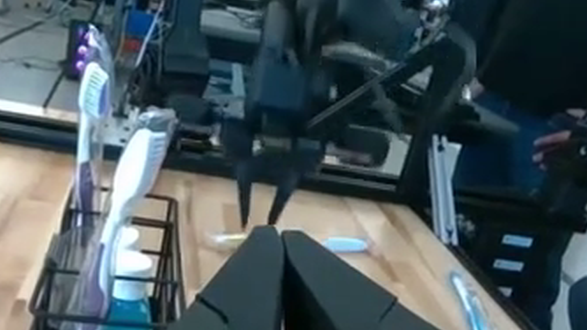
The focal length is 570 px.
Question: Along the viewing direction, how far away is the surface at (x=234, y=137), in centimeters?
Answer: 47.1

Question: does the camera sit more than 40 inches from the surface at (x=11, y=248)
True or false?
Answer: false

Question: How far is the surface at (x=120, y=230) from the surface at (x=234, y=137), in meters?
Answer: 0.242

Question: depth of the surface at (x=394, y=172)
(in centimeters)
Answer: 77.7

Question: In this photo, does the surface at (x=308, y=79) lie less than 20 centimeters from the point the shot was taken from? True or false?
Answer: false

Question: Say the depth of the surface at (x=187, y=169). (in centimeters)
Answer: 70.0

